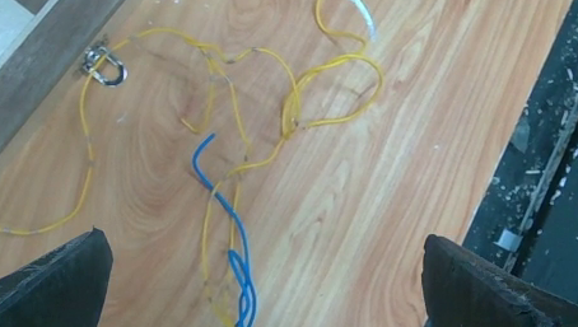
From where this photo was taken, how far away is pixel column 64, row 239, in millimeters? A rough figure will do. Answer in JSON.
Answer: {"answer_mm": 276}
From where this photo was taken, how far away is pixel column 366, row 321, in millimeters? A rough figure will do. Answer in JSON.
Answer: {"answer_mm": 302}
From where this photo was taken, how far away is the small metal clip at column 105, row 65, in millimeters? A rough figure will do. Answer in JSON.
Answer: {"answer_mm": 284}
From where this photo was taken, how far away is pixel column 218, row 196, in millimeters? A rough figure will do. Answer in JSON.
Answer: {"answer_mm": 291}
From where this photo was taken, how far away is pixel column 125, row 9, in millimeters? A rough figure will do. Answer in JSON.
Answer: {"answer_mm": 287}
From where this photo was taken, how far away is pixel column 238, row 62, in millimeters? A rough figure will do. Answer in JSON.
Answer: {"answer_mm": 297}
